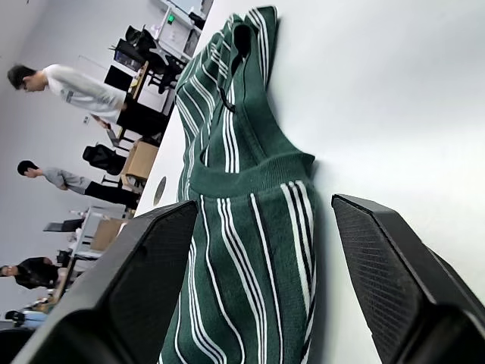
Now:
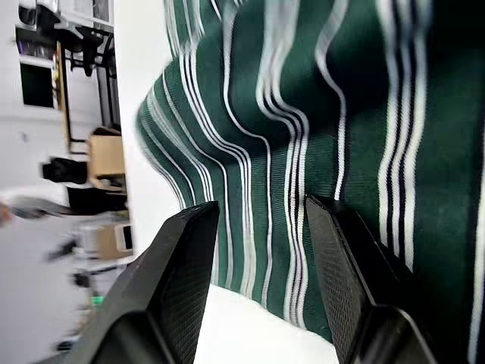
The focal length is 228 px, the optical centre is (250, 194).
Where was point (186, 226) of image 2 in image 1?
on the gripper
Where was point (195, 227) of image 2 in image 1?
on the gripper
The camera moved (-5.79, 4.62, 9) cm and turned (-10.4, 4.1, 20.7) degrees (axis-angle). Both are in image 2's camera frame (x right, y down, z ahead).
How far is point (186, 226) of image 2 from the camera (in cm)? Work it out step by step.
Same point in image 1: it moves with the camera, so can't triangulate
Estimated depth ≈ 6.9 cm
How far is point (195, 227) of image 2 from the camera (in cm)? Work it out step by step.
Same point in image 1: it moves with the camera, so can't triangulate
Estimated depth ≈ 7.1 cm
